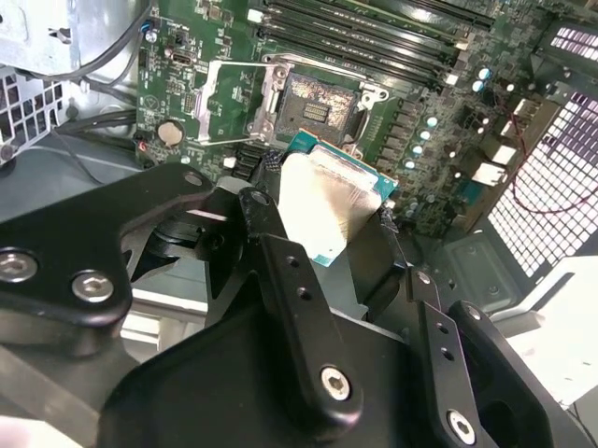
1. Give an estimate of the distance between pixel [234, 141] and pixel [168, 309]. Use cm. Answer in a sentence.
The distance of pixel [234, 141] from pixel [168, 309] is about 15.6 centimeters.
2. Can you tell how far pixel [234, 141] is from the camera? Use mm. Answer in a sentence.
The estimated depth of pixel [234, 141] from the camera is 318 millimeters.
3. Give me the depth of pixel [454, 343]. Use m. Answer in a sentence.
Along the camera's viewing axis, pixel [454, 343] is 0.089 meters out.
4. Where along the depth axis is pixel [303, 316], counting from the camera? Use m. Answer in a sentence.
Pixel [303, 316] is at a depth of 0.072 meters.
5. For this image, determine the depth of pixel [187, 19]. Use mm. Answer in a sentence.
In this image, the depth of pixel [187, 19] is roughly 265 millimeters.
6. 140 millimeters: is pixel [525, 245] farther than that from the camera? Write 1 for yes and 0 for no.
1
